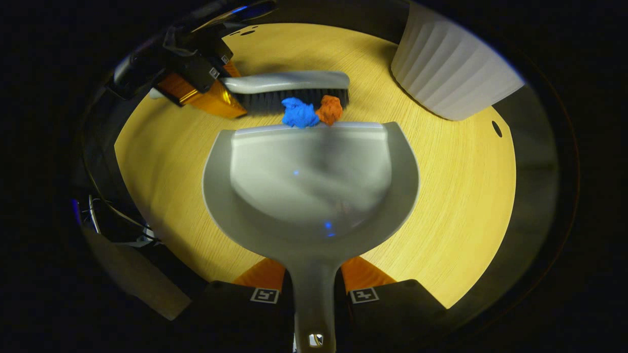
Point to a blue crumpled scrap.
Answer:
(299,113)

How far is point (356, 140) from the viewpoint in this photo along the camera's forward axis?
181 mm

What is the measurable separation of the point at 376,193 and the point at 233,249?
0.204 metres

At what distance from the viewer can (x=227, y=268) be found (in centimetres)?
17.8

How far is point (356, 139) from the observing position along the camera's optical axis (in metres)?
0.181

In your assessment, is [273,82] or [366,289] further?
[273,82]

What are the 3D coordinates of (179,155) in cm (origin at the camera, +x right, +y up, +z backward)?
(-24.3, 4.4, -21.8)

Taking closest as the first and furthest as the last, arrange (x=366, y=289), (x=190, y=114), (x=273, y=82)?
1. (x=366, y=289)
2. (x=273, y=82)
3. (x=190, y=114)

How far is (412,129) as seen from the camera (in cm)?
21.7

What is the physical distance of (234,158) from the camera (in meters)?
0.179

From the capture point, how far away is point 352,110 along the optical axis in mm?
228

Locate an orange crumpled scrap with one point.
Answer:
(330, 110)

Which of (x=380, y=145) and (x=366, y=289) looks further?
(x=380, y=145)

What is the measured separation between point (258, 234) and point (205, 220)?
119mm

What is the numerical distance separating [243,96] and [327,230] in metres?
0.210

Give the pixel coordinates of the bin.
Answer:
(449, 67)

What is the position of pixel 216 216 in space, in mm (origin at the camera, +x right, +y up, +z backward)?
(-88, -41, -124)

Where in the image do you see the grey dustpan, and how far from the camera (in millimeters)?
[312, 184], 175 millimeters

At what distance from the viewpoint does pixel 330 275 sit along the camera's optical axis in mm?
91

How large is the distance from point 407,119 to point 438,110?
7.0 centimetres

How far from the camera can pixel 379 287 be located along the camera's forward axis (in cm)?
6.5
